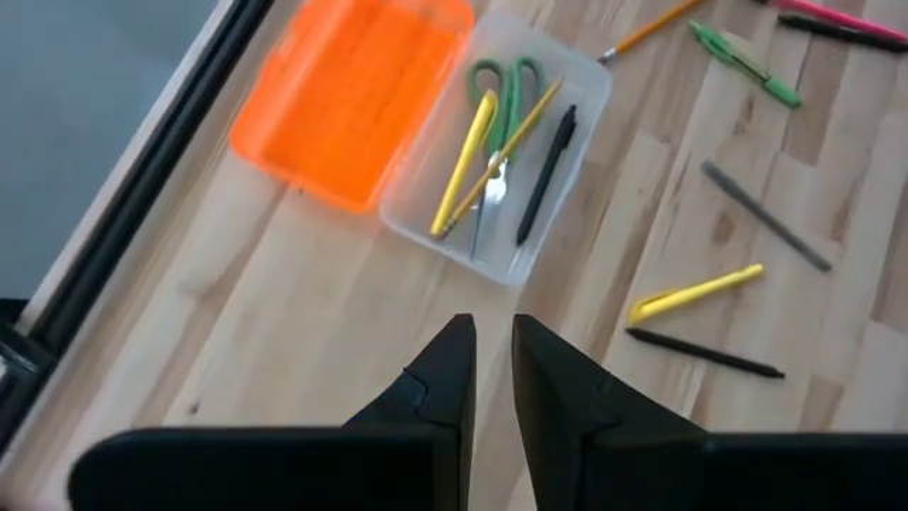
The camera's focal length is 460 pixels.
gripper tip distance to the black pen located at (569,119) ... 36 centimetres
the bright orange lid located at (361,63) lateral side ... left
gripper-frame up/down to the bright orange lid located at (361,63) ... up by 8 centimetres
measured depth of the bright orange lid located at (361,63) ... 42 centimetres
fingertips → the yellow marker located at (673,298) ... 34 centimetres
